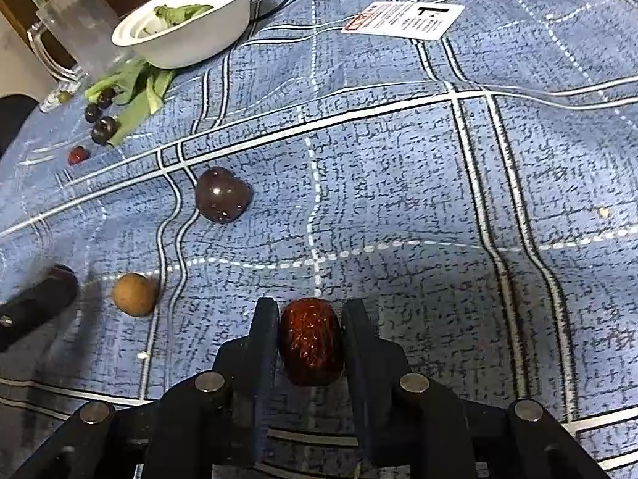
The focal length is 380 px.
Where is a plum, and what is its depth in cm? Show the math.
Pixel: (223, 194)
Edges: (198, 179), (242, 213)
Span in pixels = √((242 - 198)² + (213 - 179)²) = 56 px
Real span ≈ 2.8 cm
Distance = focal length · real span / span in pixels = 380 · 2.8 / 56 = 19.0 cm
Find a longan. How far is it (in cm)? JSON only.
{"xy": [134, 292], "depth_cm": 16.2}
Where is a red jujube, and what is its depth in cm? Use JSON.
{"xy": [311, 350], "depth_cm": 10.9}
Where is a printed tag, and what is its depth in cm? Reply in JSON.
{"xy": [404, 20], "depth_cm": 24.3}
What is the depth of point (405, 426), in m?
0.068
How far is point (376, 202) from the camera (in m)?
0.158
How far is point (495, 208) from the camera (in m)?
0.132
